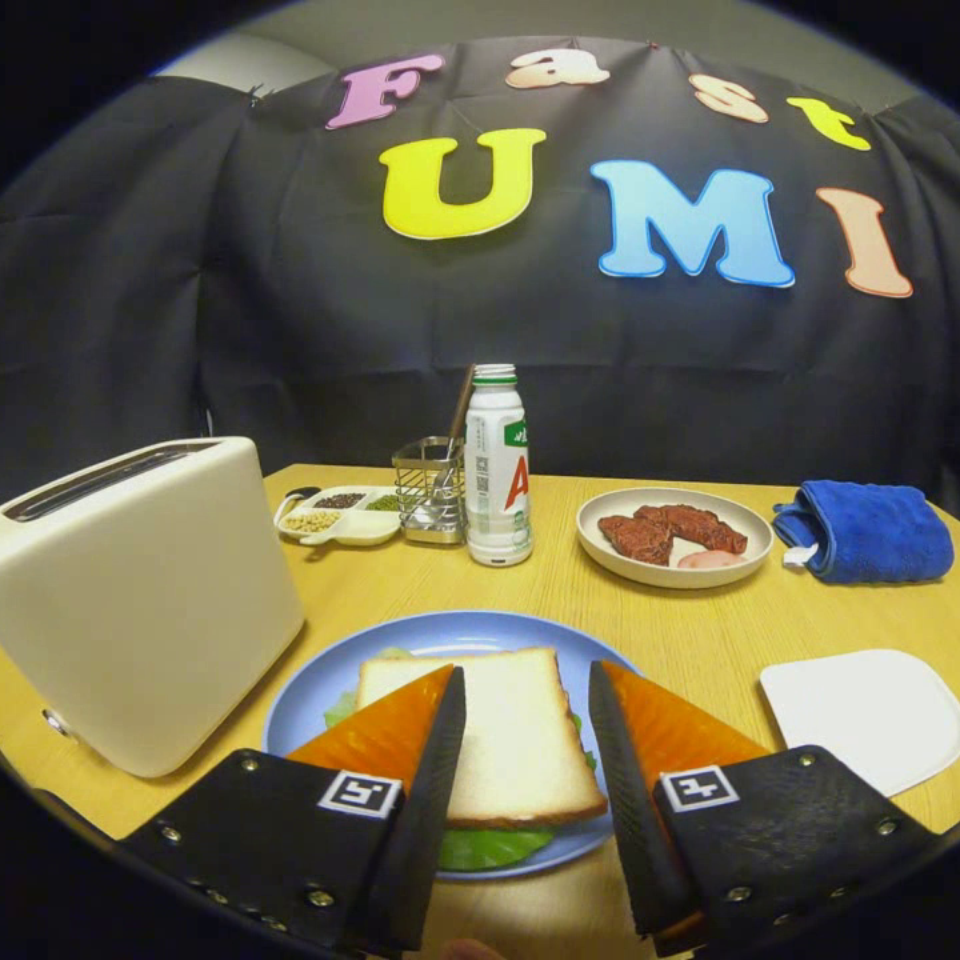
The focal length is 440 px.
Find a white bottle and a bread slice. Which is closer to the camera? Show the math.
White bottle: at (496, 428), depth ≈ 36.6 cm
Bread slice: at (526, 788), depth ≈ 11.2 cm
Comparison: 11.2 < 36.6
Closer: bread slice
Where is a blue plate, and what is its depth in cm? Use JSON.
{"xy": [460, 631], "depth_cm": 29.6}
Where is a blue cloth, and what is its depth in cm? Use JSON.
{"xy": [875, 528], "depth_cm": 35.3}
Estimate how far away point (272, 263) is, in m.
0.61
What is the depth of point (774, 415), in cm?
64.7
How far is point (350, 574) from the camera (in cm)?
39.5
